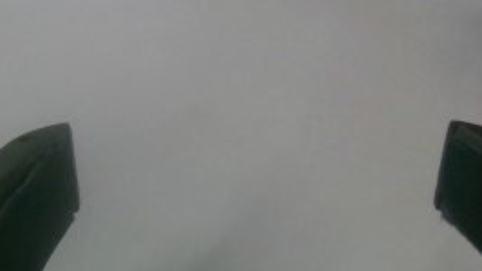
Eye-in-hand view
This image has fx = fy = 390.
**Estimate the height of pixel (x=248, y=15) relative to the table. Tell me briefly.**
It's 0 millimetres up.

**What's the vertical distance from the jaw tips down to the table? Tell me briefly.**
I'd estimate 72 millimetres.

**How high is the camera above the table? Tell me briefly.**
The camera is at 156 millimetres.

